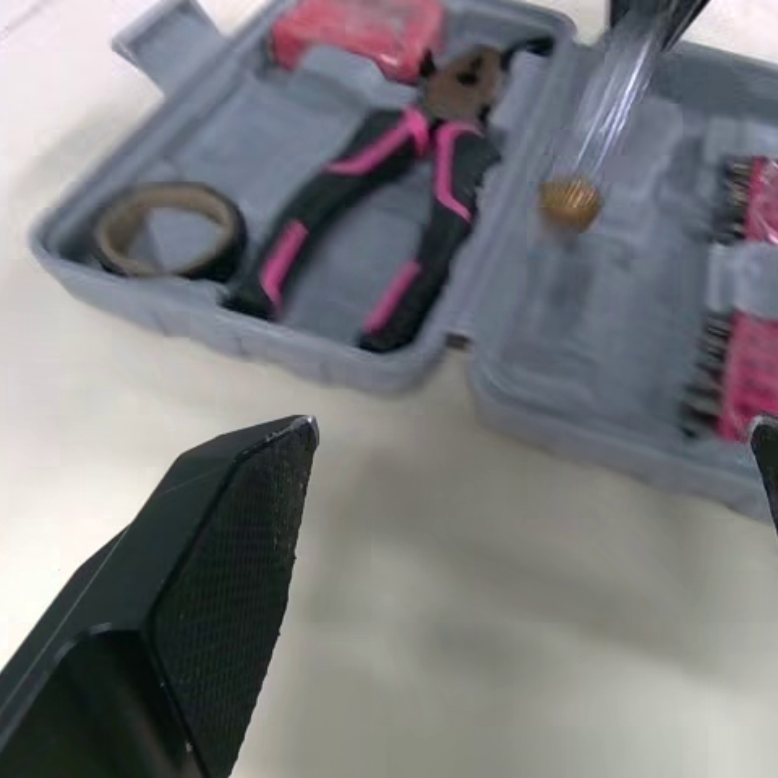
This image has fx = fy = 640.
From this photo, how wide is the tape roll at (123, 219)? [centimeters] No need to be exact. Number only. 4
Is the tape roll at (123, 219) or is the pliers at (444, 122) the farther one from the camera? pliers
